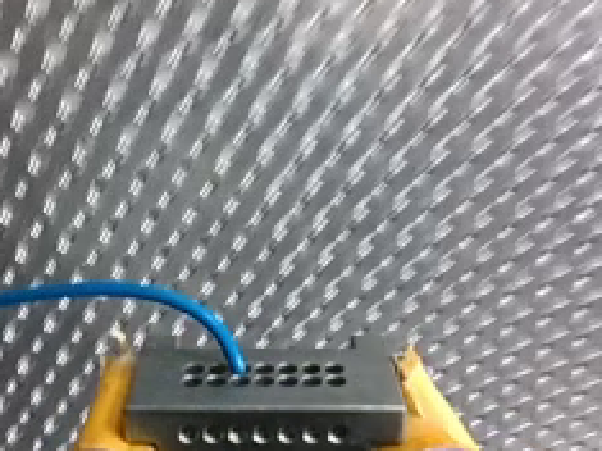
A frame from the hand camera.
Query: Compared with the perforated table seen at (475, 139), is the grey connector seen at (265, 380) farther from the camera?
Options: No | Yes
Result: No
